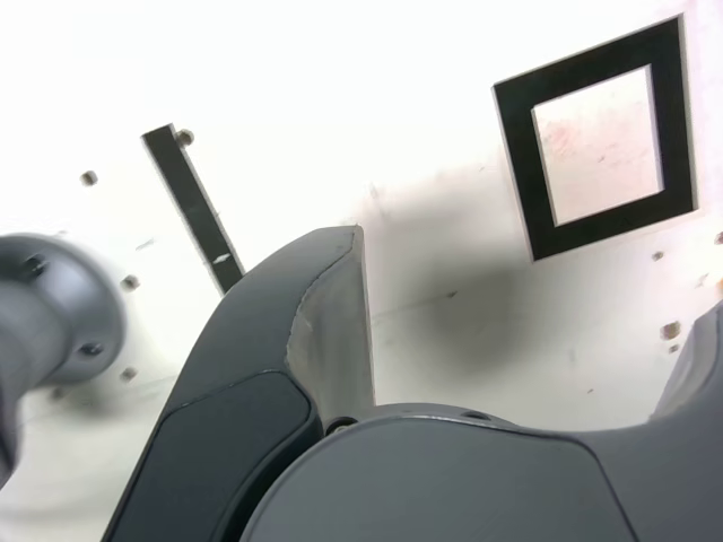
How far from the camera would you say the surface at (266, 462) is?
62 mm
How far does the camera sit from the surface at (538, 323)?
284 mm
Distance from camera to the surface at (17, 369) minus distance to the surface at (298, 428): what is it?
162 mm
